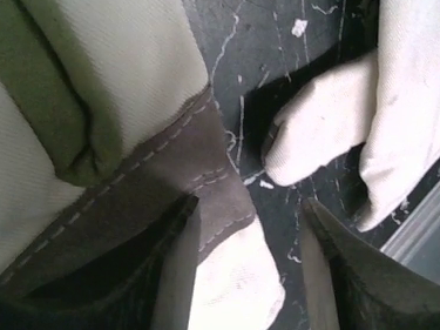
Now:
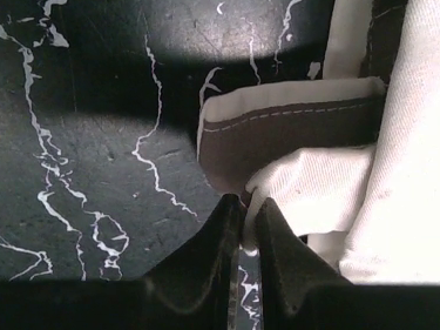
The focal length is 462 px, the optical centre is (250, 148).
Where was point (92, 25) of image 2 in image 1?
out of view
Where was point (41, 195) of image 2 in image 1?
out of view
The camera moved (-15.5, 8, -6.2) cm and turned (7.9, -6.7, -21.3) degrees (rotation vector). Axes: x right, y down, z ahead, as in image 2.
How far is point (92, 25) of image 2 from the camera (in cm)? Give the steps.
Same point in image 1: out of view, so can't triangulate
Depth: about 12.1 cm
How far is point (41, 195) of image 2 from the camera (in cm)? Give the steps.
Same point in image 1: out of view, so can't triangulate
Depth: about 14.9 cm
